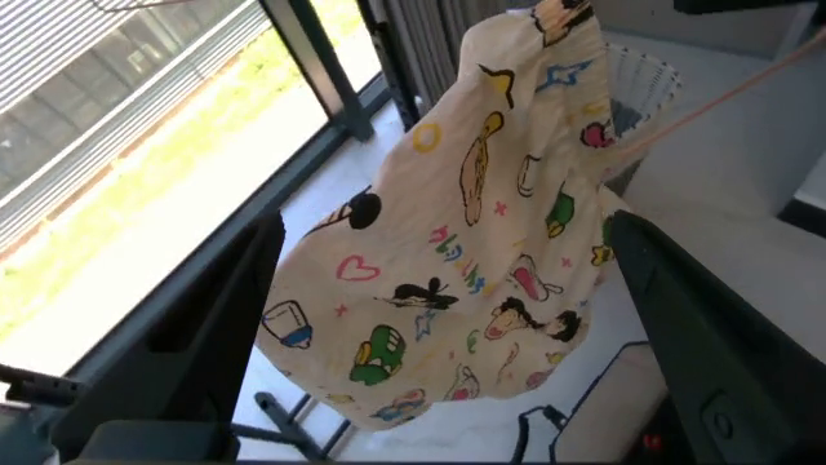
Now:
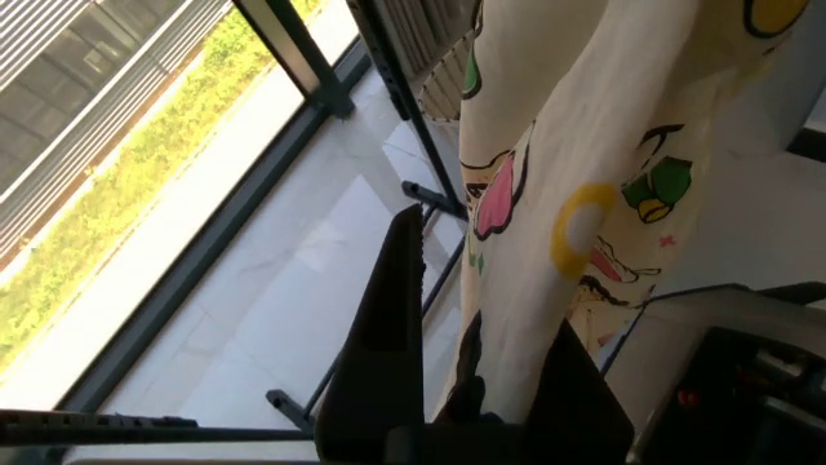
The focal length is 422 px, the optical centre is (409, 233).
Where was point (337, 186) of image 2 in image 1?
hidden
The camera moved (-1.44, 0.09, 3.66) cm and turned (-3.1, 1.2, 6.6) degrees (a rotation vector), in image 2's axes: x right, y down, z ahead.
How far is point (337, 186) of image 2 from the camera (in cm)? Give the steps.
In image 1: hidden, so can't triangulate
Depth ≈ 124.4 cm
